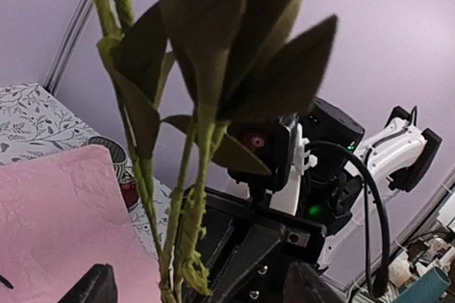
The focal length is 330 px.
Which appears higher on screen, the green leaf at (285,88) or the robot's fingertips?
The green leaf at (285,88)
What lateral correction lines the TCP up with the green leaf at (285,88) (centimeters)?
Right by 1.4 cm
